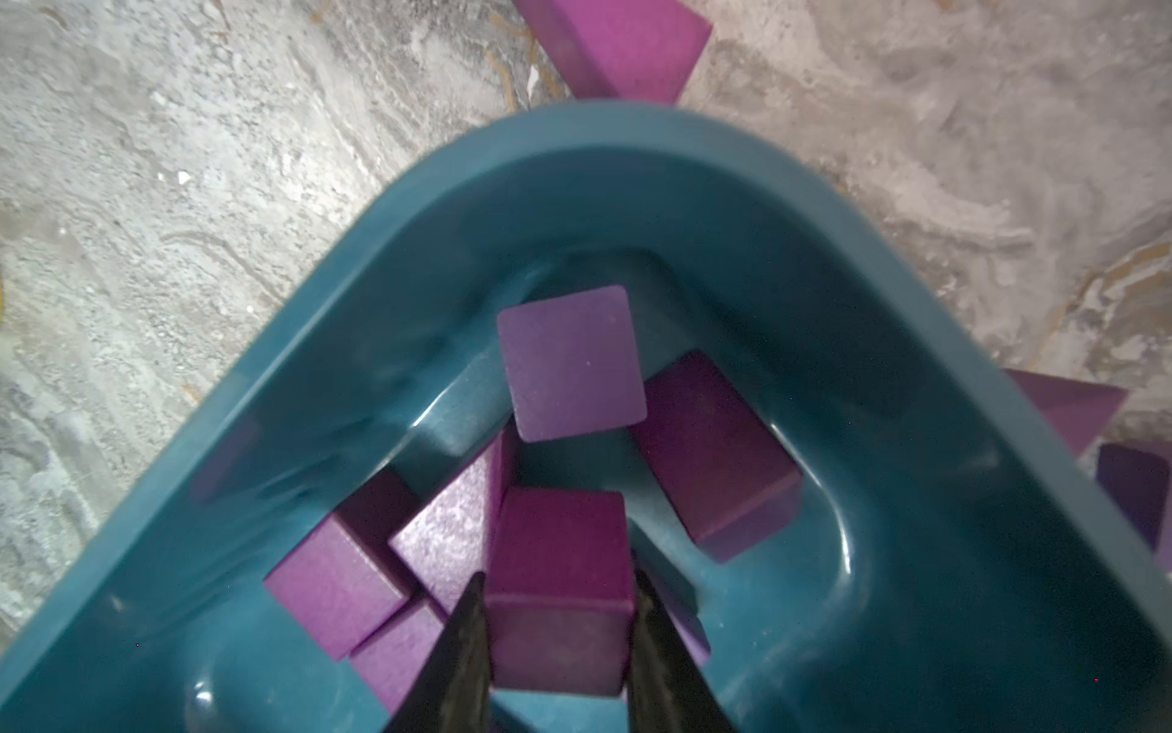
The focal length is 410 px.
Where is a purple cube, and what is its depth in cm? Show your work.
Position in the image: (559, 584)
Edges: (486, 588), (634, 595)
Span in the image = √((634 − 486)² + (595 − 588)²) = 148 px
Physical span ≈ 2.8 cm
Depth = focal length × physical span / span in the image = 410 × 2.8 / 148 = 7.8 cm
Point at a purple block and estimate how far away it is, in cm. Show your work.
Position in the image: (567, 339)
Edges: (559, 298), (585, 433)
Span in the image = √((585 − 559)² + (433 − 298)²) = 137 px
Physical span ≈ 2.9 cm
Depth = focal length × physical span / span in the image = 410 × 2.9 / 137 = 8.7 cm
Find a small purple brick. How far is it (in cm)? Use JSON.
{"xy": [441, 543], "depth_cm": 9.9}
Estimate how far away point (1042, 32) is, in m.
0.105
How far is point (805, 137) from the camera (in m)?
0.112
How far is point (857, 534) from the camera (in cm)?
12.1
